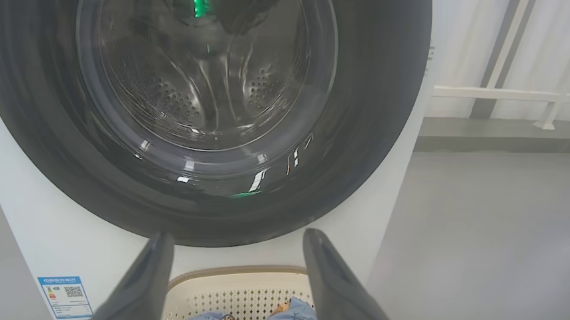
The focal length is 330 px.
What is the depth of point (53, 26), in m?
0.33
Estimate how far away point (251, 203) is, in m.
0.46
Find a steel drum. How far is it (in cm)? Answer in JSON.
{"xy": [194, 95], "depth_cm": 44.6}
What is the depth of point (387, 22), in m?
0.35
